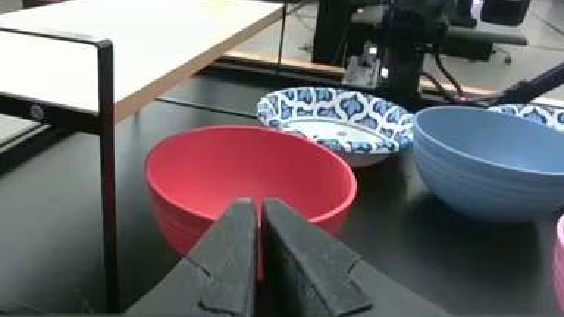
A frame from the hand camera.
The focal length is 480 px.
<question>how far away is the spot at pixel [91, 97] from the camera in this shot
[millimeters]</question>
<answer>236 millimeters.</answer>
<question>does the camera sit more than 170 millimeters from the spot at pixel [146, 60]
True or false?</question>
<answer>True.</answer>
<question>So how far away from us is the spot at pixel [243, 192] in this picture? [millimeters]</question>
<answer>400 millimeters.</answer>
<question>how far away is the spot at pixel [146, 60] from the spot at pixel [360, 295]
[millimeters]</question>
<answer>263 millimeters.</answer>
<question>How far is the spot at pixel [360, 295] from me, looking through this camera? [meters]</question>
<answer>0.066 meters.</answer>
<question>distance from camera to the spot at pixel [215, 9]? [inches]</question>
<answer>19.0 inches.</answer>
